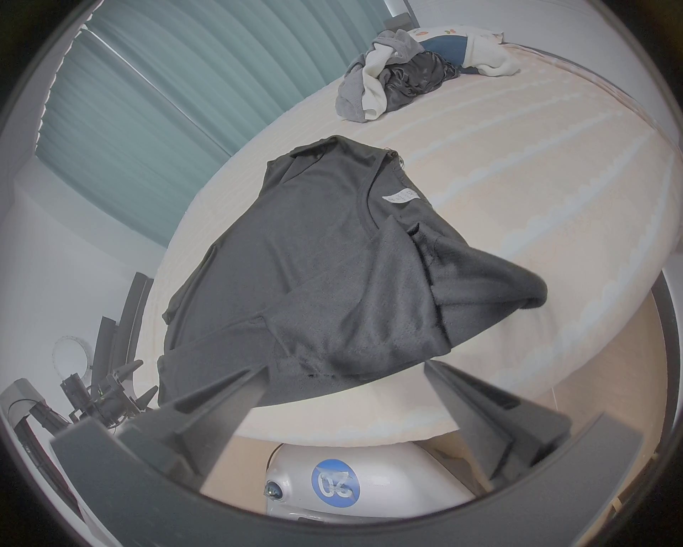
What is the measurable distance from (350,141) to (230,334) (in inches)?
12.29

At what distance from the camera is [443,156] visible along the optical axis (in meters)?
0.172

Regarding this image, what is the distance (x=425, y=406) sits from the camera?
98 millimetres

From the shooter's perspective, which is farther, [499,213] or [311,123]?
[311,123]

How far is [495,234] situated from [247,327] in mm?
262

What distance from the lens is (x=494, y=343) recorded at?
0.091 meters

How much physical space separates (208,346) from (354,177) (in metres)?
0.315

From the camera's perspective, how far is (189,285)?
1.140ft

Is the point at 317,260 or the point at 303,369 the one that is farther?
the point at 317,260

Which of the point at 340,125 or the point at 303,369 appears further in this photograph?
the point at 340,125

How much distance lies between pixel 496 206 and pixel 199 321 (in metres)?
0.437

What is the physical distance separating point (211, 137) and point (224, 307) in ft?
5.633

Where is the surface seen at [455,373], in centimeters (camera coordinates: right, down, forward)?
(5.1, 4.5, 6.9)

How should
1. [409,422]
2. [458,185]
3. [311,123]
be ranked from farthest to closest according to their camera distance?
1. [311,123]
2. [458,185]
3. [409,422]

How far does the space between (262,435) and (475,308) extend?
22.5cm

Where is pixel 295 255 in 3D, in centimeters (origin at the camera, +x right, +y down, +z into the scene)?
(-5.5, -2.2, 21.4)

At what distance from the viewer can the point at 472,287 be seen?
9.6 cm

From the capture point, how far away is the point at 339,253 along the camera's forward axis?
18.2cm

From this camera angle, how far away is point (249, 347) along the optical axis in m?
0.184

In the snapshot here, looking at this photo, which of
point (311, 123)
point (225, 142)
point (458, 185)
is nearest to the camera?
point (458, 185)

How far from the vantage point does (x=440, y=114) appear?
8.16 inches

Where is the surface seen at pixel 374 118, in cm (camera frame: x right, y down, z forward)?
(6.0, -28.5, 27.5)

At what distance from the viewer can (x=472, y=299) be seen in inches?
3.82
